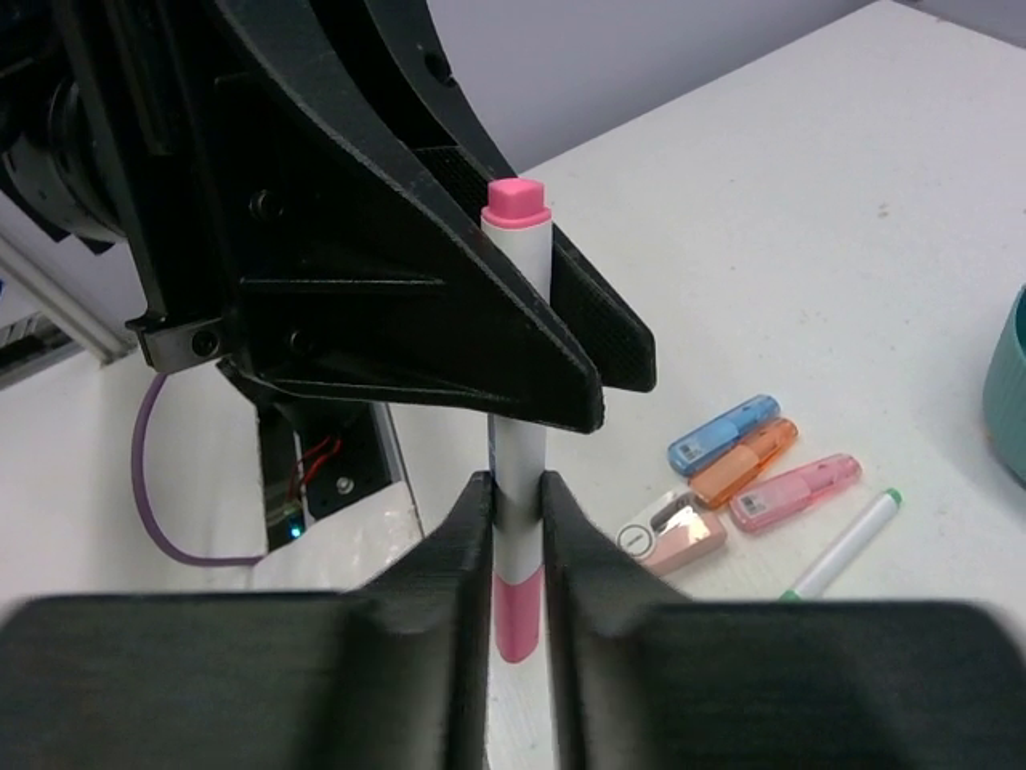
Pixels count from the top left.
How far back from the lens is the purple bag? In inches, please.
The camera can't see the purple bag from here.
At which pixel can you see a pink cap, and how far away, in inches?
(517,202), 4.2 inches
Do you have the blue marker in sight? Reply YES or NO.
YES
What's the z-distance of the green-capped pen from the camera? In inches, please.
14.7 inches
